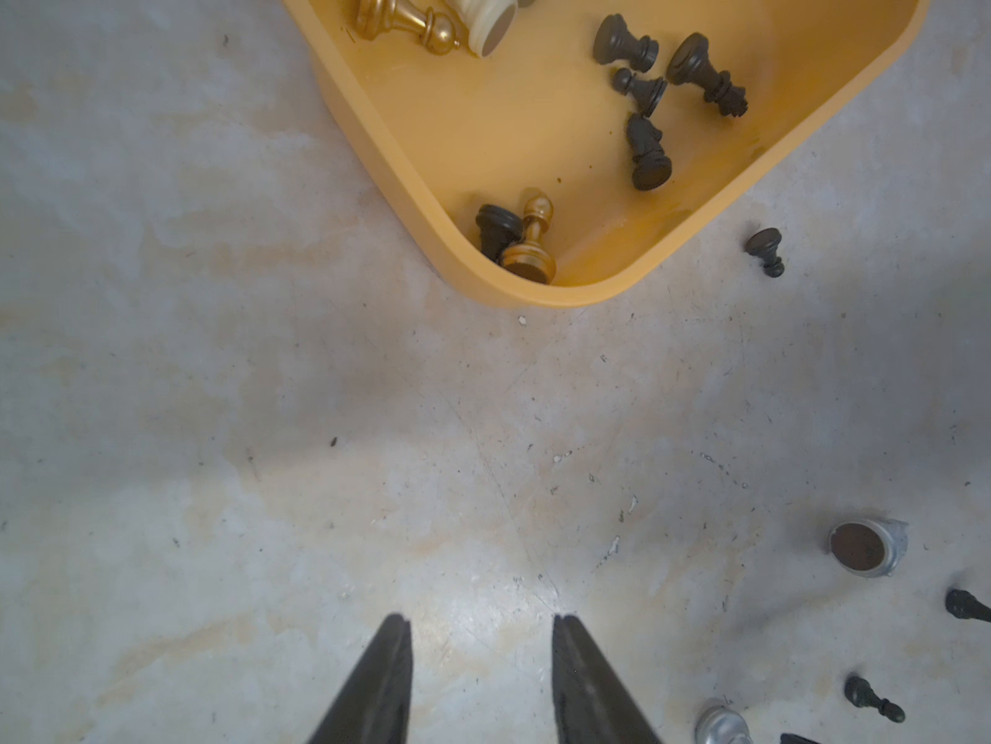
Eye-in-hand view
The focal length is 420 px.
Looking through the gripper camera, what's the vertical distance between the gripper's aim line and the yellow rounded plastic storage box at (466, 130)?
Shift 9.9 cm up to line up.
how much further does the gripper need to advance to be level with the yellow rounded plastic storage box at (466, 130)
15.1 cm in the pointing direction.
